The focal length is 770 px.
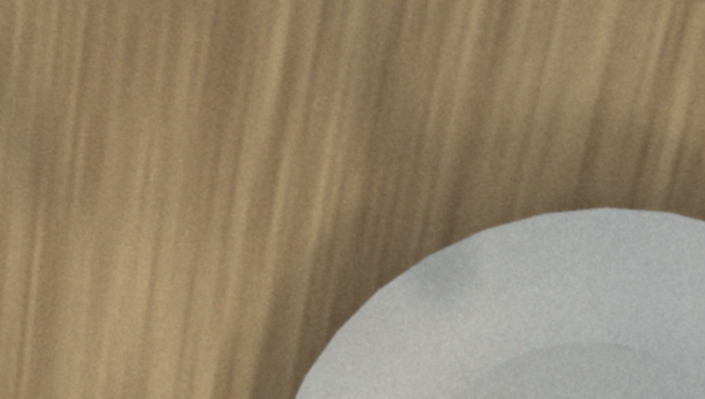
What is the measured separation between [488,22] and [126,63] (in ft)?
0.284

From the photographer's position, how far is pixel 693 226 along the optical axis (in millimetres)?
172

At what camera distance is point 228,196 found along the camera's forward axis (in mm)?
191

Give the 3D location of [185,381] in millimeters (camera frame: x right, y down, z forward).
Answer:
(-43, 47, 199)

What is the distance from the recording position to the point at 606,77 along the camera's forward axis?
0.182 m

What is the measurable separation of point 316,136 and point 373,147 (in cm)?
1.4

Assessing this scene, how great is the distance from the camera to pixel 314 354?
0.196 m

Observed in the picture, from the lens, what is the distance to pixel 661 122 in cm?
18.3

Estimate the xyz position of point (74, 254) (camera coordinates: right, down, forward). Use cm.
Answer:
(-7.0, 1.4, 19.5)

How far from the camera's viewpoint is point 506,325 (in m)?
0.183

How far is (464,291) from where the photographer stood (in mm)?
179

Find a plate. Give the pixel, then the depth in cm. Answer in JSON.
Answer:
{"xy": [608, 394], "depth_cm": 18.9}

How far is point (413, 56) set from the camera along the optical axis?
0.183m
